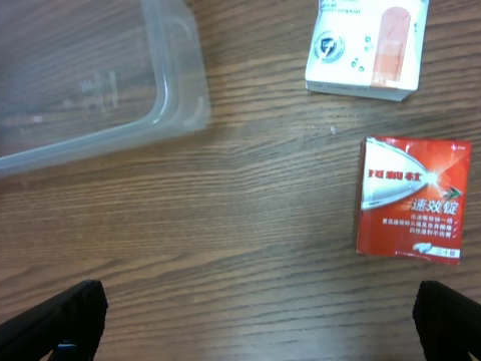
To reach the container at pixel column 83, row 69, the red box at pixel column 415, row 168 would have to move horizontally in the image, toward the left.
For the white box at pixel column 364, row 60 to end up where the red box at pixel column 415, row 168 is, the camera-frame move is 3.6cm to the right, 7.6cm down and 0.1cm forward.
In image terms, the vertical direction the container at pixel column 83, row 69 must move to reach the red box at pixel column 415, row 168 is down.
